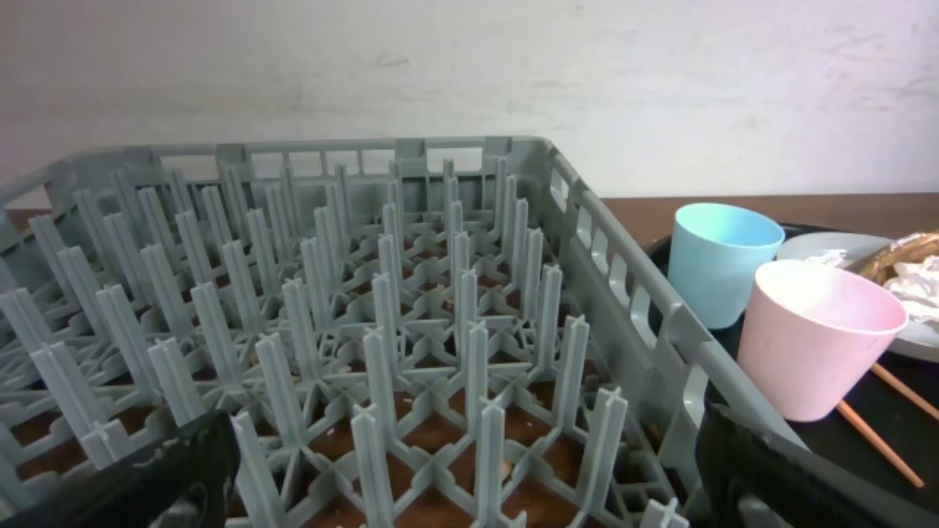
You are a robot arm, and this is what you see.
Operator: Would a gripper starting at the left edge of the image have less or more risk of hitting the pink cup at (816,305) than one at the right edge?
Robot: less
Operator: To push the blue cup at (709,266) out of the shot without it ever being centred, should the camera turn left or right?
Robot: left
